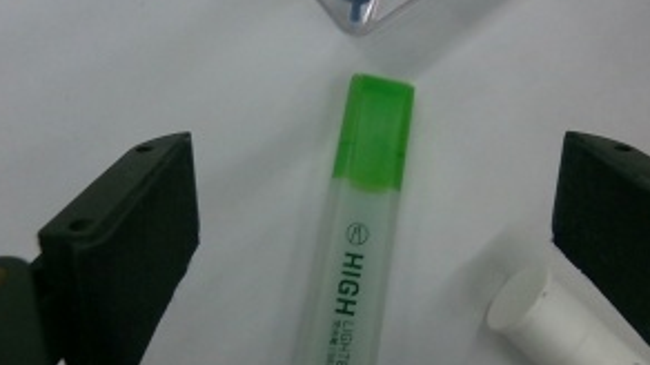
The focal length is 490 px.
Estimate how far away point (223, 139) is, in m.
0.174
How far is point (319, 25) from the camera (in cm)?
19.2
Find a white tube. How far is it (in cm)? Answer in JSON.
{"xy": [539, 317], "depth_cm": 14.3}
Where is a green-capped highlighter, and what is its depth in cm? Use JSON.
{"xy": [337, 352], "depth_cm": 14.2}
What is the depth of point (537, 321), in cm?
14.3
